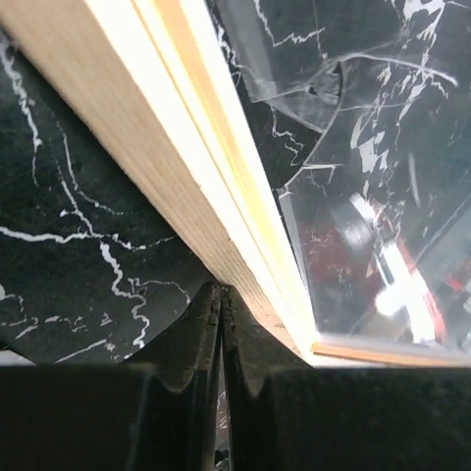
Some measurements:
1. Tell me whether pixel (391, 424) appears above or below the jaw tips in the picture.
below
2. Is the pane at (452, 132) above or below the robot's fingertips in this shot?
above
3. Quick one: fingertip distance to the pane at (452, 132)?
0.137 meters
